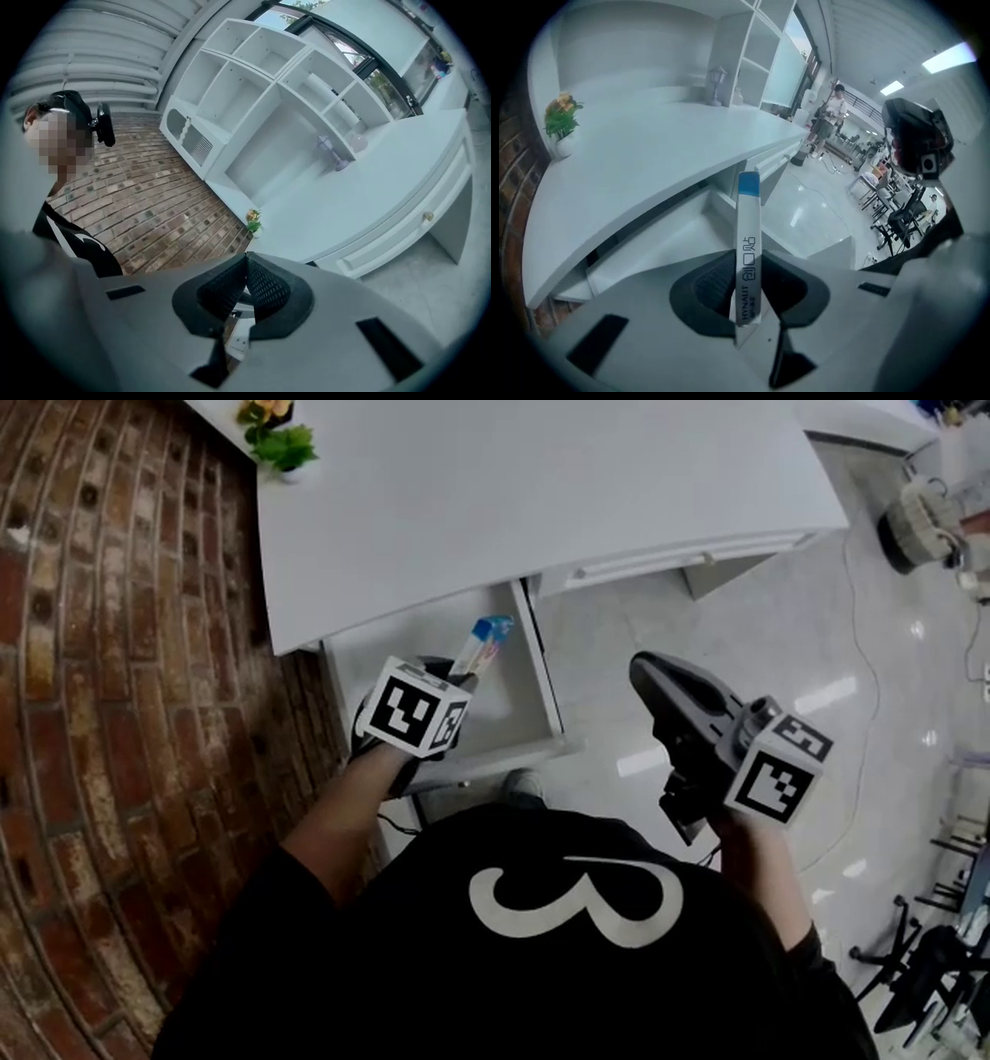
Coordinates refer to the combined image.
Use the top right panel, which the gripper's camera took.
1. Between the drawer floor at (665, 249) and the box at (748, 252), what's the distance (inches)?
9.9 in
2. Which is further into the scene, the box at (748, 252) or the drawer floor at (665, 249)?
the drawer floor
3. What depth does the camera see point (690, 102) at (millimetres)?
453 mm
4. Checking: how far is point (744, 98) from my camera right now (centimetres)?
66.3 cm
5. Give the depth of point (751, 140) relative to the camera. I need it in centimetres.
24.2 cm
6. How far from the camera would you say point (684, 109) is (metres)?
0.341 m
